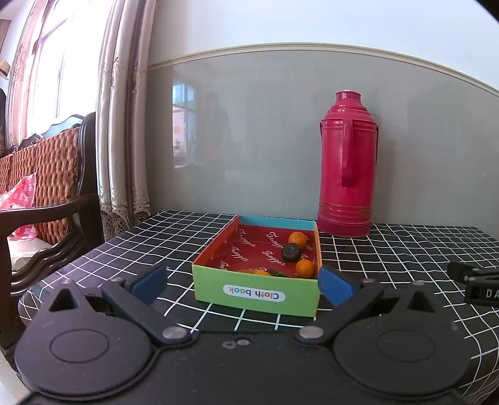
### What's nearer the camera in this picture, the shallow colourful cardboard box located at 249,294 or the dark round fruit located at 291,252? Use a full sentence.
When the shallow colourful cardboard box located at 249,294 and the dark round fruit located at 291,252 are compared by distance to the camera, the closer is the shallow colourful cardboard box.

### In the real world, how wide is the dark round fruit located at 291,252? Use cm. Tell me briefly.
The dark round fruit located at 291,252 measures 3.8 centimeters across.

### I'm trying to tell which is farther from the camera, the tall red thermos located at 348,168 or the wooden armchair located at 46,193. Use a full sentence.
Of the tall red thermos located at 348,168 and the wooden armchair located at 46,193, the one sitting further away is the wooden armchair.

